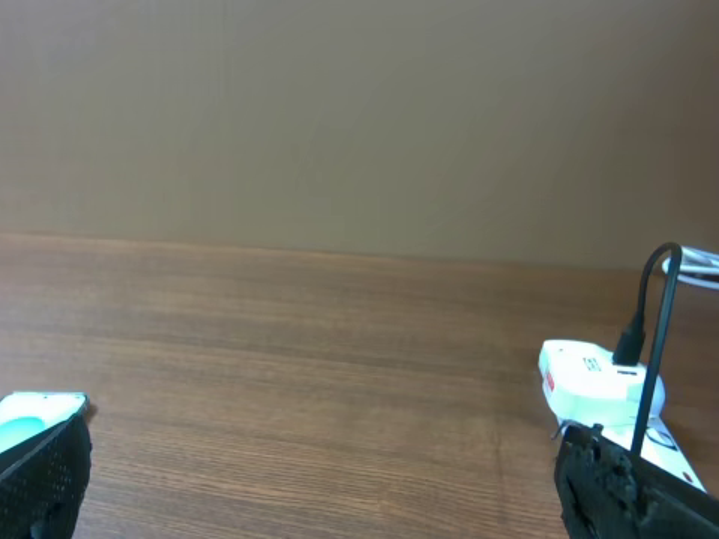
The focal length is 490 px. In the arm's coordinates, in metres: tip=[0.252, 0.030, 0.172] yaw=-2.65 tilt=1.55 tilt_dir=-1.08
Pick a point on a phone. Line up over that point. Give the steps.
Phone: pixel (27, 412)
Where the gripper would land: below the picture
Offset right in the picture ~ -0.222 m
Offset up in the picture ~ 0.204 m
Picture right, in the arm's axes = (cos(yaw), sin(yaw)) = (cos(-2.65), sin(-2.65)) = (-0.882, -0.472)
Picture up, in the arm's axes = (-sin(yaw), cos(yaw)) = (0.472, -0.882)
Move = offset right * picture right + offset up * picture up = -0.222 * (-0.882, -0.472) + 0.204 * (0.472, -0.882) = (0.292, -0.075) m
New position = tip + move = (0.252, 0.030) + (0.292, -0.075) = (0.544, -0.045) m
Distance to move = sqrt(0.292**2 + (-0.075)**2) = 0.301 m
Already lined up (within 0.02 m)? 0.301 >= 0.02, so no
